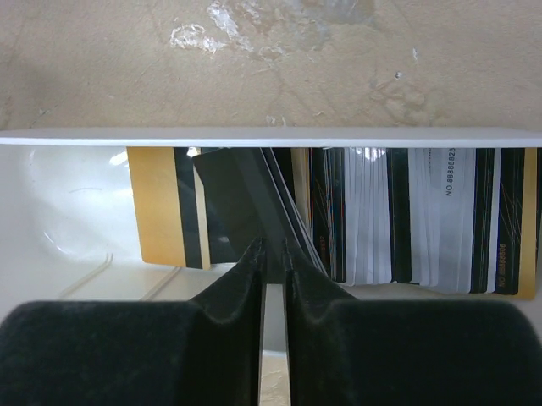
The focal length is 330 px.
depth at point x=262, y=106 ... 7.8 inches.
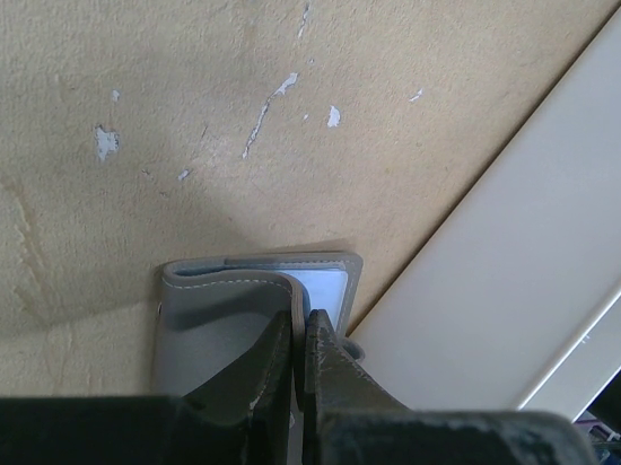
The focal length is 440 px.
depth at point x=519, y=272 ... 6.8 inches.
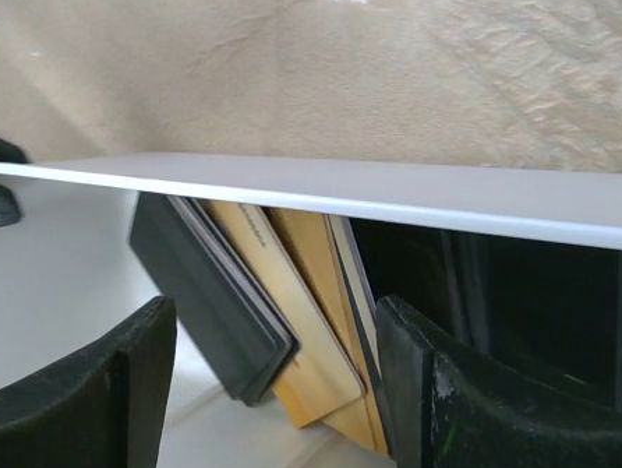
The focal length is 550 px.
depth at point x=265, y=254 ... 7.7 inches.
